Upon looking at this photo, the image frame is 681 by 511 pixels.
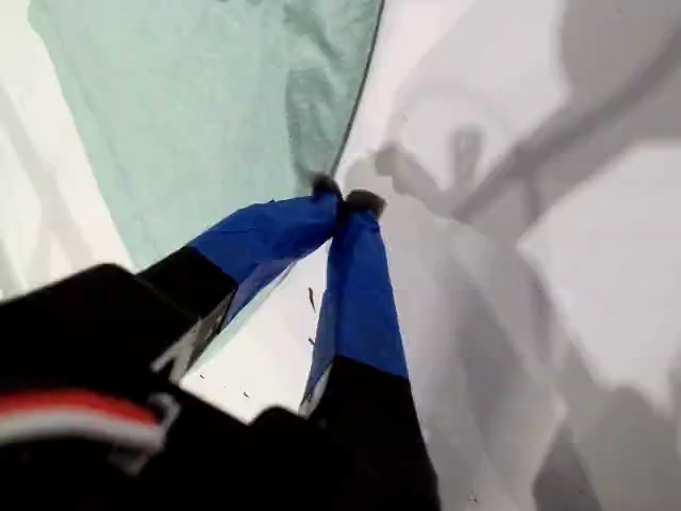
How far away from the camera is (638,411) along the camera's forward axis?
0.145m

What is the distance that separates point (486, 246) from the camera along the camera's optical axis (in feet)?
0.545

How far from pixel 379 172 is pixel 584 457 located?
0.366 ft

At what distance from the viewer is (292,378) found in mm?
235

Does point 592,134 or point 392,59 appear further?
point 392,59

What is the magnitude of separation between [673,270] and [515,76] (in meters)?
0.069

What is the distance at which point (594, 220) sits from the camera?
14.6 centimetres

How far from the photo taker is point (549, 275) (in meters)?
0.155

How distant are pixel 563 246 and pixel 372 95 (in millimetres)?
83

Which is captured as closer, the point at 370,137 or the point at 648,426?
the point at 648,426

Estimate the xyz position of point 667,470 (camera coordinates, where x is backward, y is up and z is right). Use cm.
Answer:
(-14.2, -5.8, 8.9)

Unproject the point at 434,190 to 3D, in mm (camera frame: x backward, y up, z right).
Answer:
(-175, 22, 33)

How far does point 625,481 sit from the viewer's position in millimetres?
149

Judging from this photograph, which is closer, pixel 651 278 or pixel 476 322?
pixel 651 278

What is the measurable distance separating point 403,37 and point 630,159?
0.267ft

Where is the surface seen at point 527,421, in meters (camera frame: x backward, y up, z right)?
(-0.166, -0.052, 0.060)

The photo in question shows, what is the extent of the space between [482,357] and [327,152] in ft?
0.302

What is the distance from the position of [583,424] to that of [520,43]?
0.370 ft

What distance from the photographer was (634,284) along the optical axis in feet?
0.464

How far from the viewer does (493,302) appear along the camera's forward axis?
6.60 inches

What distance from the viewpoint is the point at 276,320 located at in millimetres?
238
